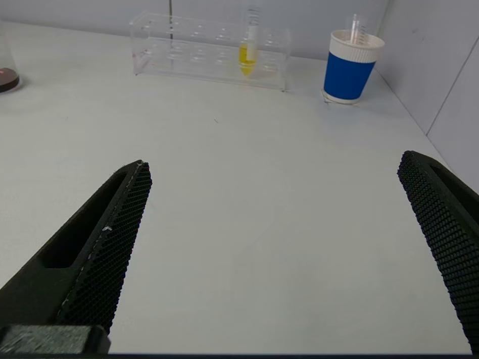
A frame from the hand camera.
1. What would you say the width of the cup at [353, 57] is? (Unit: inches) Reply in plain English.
From the image, the width of the cup at [353, 57] is estimated at 2.5 in.
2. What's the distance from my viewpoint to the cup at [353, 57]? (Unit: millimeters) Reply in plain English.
From where the picture was taken, the cup at [353, 57] is about 456 mm away.
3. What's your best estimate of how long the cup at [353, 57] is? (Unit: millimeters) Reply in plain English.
The real-world length of the cup at [353, 57] comes to approximately 89 mm.
